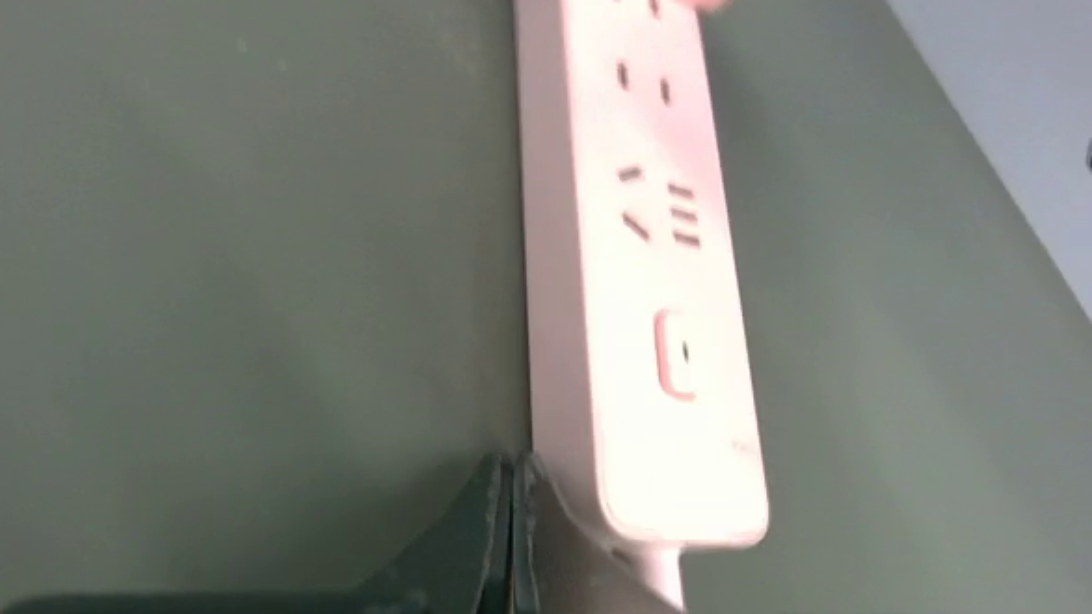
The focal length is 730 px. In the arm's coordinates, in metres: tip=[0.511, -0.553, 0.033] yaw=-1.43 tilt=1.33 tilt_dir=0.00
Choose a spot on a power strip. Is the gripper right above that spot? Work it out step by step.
Power strip: at (642, 412)
Where the gripper would land: (510, 470)
Gap right in the image ≈ 0.015 m
Gap up in the image ≈ 0.007 m
Image right, in the arm's axes = (cos(yaw), sin(yaw)) = (cos(-1.43), sin(-1.43)) = (0.140, -0.990)
Image up, in the arm's axes = (-sin(yaw), cos(yaw)) = (0.990, 0.140)
Move = gap right × image right + gap up × image up = 0.015 × (0.140, -0.990) + 0.007 × (0.990, 0.140) = (0.009, -0.014) m
Target = tip + move = (0.511, -0.553) + (0.009, -0.014) = (0.520, -0.567) m
Distance to move = √(0.009² + (-0.014)²) = 0.017 m
Lined up (within 0.02 m)? 0.017 < 0.02, so yes
